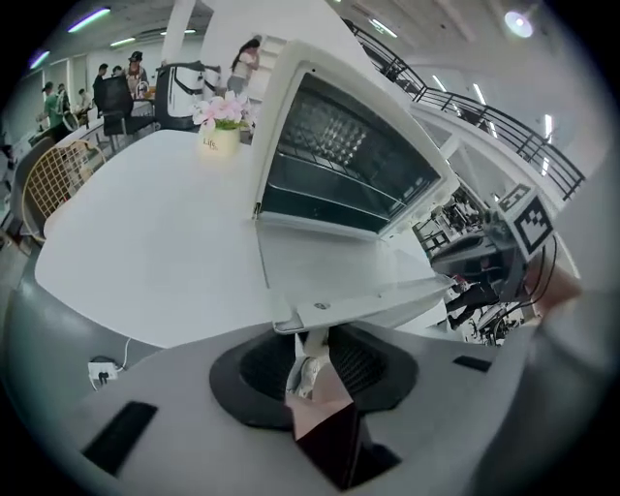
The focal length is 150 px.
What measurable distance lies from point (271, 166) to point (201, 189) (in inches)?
8.68

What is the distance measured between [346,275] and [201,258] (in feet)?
0.973

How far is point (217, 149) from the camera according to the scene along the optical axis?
33.6cm

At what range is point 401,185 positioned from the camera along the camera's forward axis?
28.6cm

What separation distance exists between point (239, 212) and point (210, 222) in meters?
0.064

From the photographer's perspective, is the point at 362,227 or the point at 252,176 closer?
the point at 252,176

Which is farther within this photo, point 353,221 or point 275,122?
point 353,221

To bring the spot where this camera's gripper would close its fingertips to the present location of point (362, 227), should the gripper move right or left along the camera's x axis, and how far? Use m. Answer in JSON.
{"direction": "right", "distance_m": 0.124}

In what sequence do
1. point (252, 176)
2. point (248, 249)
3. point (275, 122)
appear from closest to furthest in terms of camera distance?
point (275, 122) < point (252, 176) < point (248, 249)

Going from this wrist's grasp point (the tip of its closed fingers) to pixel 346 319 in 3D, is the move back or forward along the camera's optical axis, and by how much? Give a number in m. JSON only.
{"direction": "back", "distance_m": 0.028}

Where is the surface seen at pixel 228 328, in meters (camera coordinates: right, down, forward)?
(-0.121, 0.119, 0.182)

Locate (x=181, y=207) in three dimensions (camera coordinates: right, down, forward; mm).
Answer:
(-264, -82, 237)

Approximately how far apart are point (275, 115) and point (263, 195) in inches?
4.68

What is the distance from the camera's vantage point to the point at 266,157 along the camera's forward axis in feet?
0.544

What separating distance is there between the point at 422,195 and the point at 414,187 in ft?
0.087

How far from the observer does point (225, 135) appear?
316 mm

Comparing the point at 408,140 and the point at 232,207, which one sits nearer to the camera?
the point at 408,140

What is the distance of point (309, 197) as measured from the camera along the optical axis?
0.818 ft

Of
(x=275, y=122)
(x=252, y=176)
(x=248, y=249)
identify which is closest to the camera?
(x=275, y=122)

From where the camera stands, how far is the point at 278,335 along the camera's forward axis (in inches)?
2.85

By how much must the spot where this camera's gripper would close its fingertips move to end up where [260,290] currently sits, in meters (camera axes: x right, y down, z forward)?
(-0.093, 0.018, 0.123)

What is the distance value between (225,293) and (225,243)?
9.2 cm

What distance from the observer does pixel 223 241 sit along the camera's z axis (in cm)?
24.8

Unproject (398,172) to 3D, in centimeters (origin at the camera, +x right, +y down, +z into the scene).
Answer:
(19.1, -16.2, 26.9)

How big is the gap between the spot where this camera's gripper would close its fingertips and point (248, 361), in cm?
6.8

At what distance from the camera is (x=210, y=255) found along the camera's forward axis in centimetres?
22.5

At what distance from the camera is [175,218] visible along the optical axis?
0.222 meters
